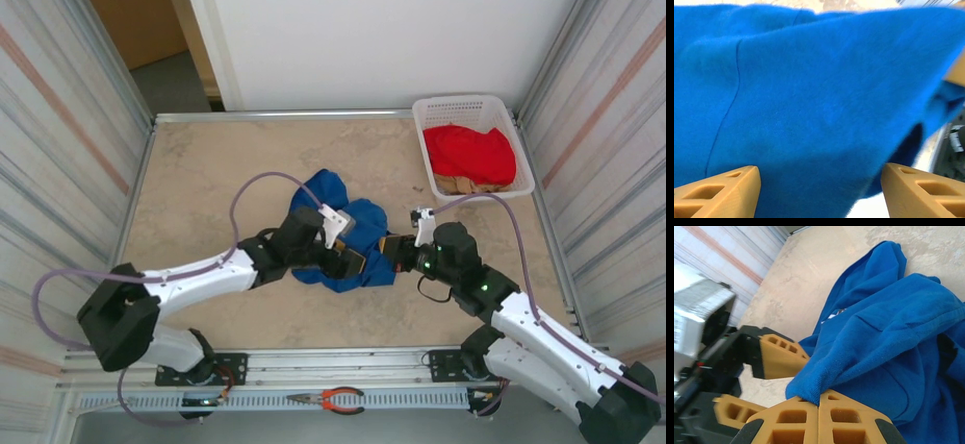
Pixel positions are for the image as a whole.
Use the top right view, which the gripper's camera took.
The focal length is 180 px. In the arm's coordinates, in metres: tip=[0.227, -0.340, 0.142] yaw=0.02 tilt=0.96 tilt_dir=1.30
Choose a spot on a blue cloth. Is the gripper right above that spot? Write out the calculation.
Blue cloth: pixel (820, 91)
Spot straight below the gripper: (819, 172)
Offset right in the image ≈ -0.010 m
Offset up in the image ≈ 0.033 m
Image right, in the arm's axes = (cos(yaw), sin(yaw)) = (cos(0.02), sin(0.02)) = (1.000, 0.020)
Image up, in the arm's axes = (-sin(yaw), cos(yaw)) = (-0.020, 1.000)
Move = offset right × image right + offset up × image up = -0.010 × (1.000, 0.020) + 0.033 × (-0.020, 1.000) = (-0.011, 0.033) m
Target = tip + move = (0.227, -0.340) + (-0.011, 0.033) = (0.216, -0.307) m
Length of the move = √((-0.011)² + 0.033²) = 0.035 m
Lined up (within 0.02 m)? 0.035 ≥ 0.02, so no
